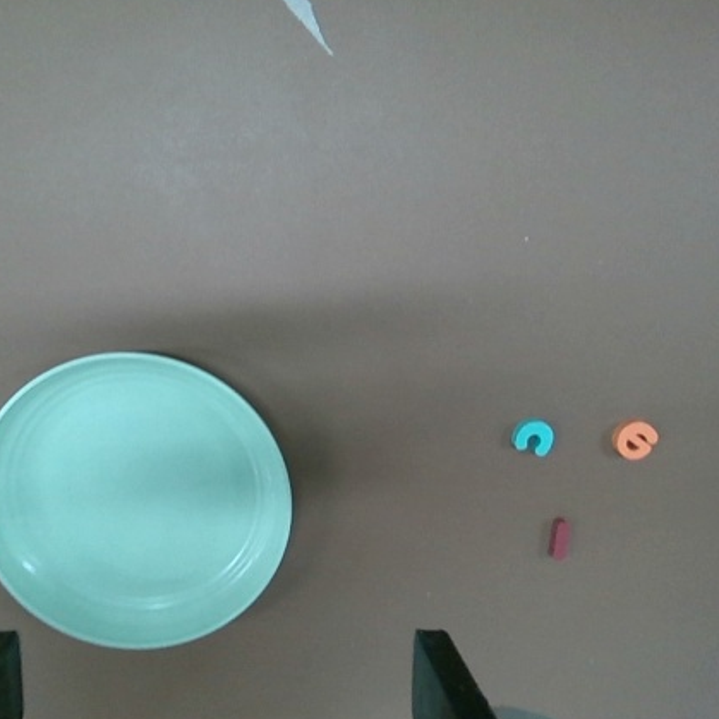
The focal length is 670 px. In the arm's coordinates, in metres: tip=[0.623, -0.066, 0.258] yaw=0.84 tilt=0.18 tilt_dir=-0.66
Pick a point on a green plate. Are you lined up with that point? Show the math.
Green plate: pixel (131, 481)
Going straight down, the gripper lands at: (238, 379)
Gap right in the image ≈ -0.070 m
Gap up in the image ≈ -0.064 m
Image right, in the arm's axes = (cos(yaw), sin(yaw)) = (cos(0.84), sin(0.84)) = (0.667, 0.745)
Image up, in the arm's axes = (-sin(yaw), cos(yaw)) = (-0.745, 0.667)
Move = gap right × image right + gap up × image up = -0.070 × (0.667, 0.745) + (-0.064) × (-0.745, 0.667) = (0.001, -0.095) m
Target = tip + move = (0.623, -0.066) + (0.001, -0.095) = (0.624, -0.161) m
Distance to move = √(0.001² + (-0.095)²) = 0.095 m
Lined up (within 0.02 m)? 0.095 ≥ 0.02, so no
